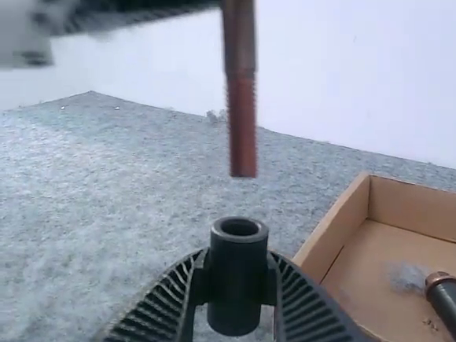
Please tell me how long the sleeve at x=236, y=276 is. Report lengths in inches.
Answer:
1.6
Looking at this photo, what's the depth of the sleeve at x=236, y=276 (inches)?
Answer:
4.5
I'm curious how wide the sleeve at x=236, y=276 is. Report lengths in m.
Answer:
0.019
